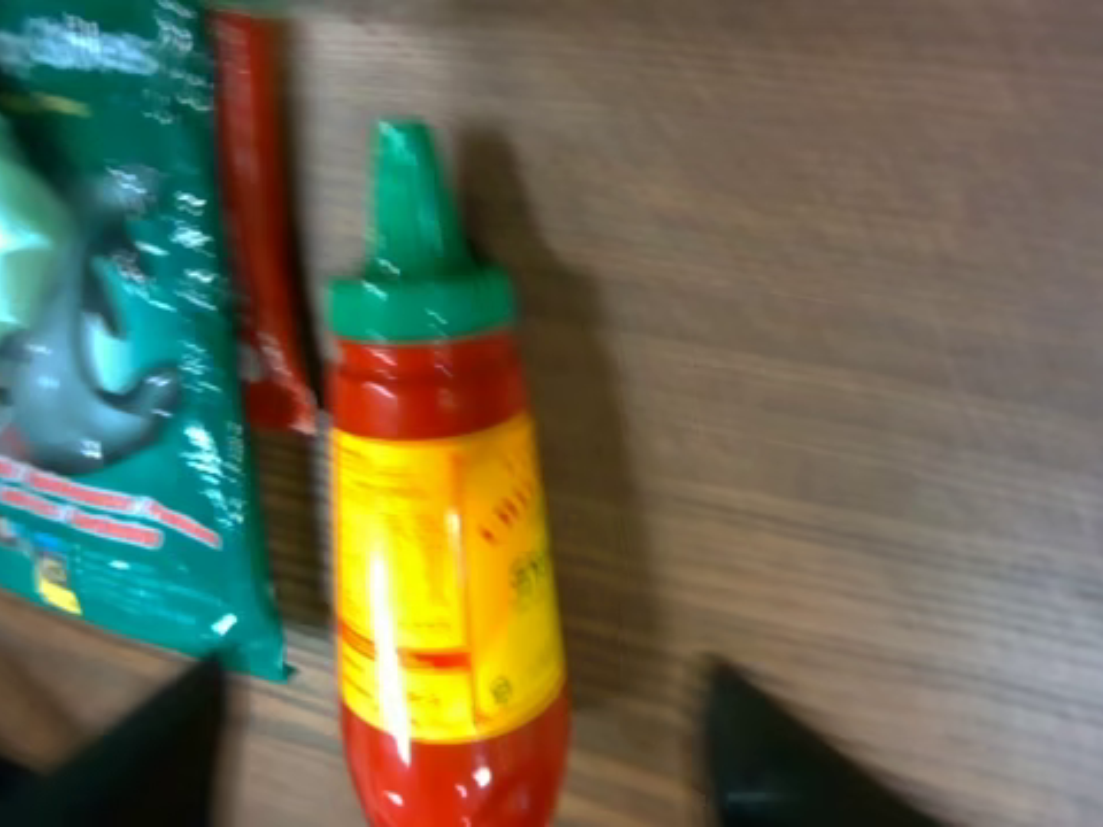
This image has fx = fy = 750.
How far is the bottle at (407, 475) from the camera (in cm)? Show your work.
Physical span ≈ 4.4 cm
Opposite edges: (331, 479), (535, 471)
Span in pixels = √((535 − 331)² + (479 − 471)²) = 204 px
Depth = focal length × physical span ÷ span in pixels = 750 × 4.4 ÷ 204 = 16.2 cm
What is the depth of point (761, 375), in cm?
16.9
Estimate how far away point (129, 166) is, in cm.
17.8
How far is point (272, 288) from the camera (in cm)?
19.1
